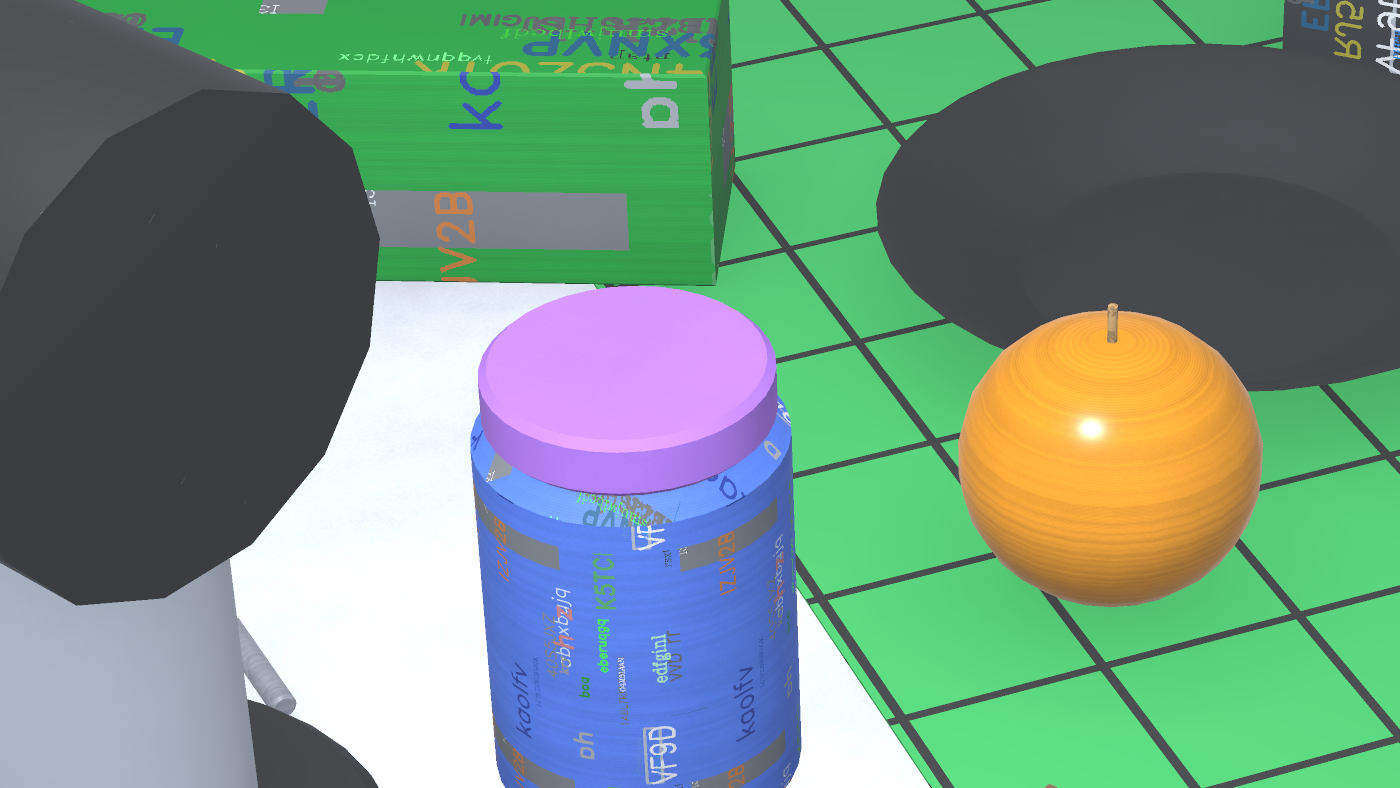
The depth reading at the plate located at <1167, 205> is 121 centimeters.
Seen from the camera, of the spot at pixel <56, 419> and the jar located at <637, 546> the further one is the jar located at <637, 546>.
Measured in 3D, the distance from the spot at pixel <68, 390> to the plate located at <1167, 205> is 49 centimeters.
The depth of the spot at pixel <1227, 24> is 131 centimeters.
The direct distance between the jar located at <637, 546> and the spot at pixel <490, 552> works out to 4 centimeters.
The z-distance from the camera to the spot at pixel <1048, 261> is 119 centimeters.
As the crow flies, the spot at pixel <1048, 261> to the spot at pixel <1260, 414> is 9 centimeters.
